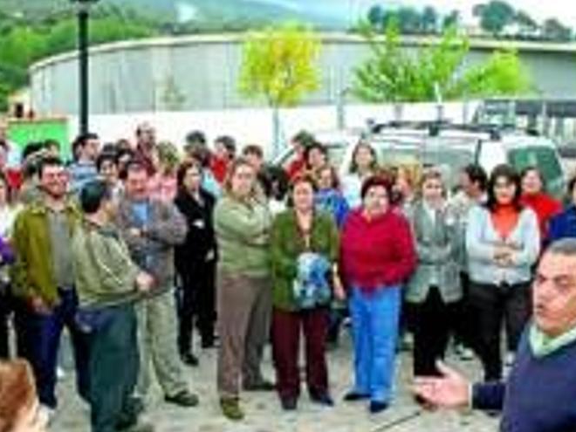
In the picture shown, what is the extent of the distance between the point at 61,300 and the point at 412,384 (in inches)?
105

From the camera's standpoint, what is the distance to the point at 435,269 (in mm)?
9770

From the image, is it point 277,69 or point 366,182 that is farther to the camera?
point 277,69

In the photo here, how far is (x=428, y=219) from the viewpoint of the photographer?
981 cm

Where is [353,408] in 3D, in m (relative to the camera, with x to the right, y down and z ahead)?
(0.47, 1.37, 9.53)

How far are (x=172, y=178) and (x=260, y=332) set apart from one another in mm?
1406

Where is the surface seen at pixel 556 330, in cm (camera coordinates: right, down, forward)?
(86, 37, 428)

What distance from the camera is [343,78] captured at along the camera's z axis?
69.8 metres

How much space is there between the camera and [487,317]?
974 centimetres

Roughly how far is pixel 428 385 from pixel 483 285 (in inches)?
191

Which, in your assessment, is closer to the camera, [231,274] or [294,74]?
[231,274]

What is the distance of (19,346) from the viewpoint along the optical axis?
9004mm

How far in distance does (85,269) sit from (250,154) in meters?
3.24

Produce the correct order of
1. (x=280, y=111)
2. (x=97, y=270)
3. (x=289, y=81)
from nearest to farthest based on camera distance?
(x=97, y=270)
(x=280, y=111)
(x=289, y=81)

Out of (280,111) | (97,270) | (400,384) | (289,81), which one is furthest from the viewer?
(289,81)

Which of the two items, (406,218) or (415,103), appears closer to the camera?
(406,218)

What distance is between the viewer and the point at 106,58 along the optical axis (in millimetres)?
67936

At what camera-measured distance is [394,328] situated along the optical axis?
948 centimetres

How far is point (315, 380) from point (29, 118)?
913 centimetres

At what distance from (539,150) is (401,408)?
17.1 ft

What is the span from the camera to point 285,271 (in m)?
9.08

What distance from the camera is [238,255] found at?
922 centimetres

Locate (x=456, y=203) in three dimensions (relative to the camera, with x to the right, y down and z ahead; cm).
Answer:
(127, -9, 1011)
